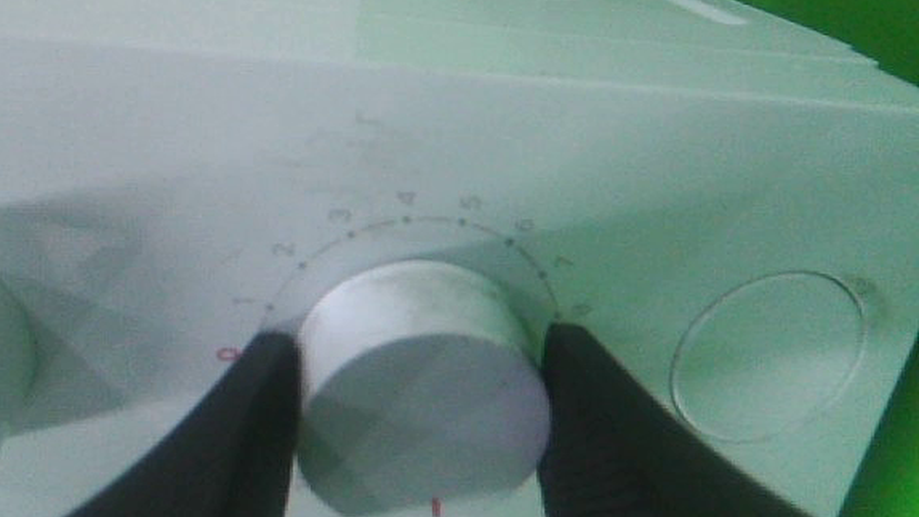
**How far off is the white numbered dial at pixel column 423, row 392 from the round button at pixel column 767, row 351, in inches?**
2.5

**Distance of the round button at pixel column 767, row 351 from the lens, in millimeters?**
134

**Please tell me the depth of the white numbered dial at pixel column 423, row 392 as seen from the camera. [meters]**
0.108

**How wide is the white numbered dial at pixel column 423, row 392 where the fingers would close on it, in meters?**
0.032

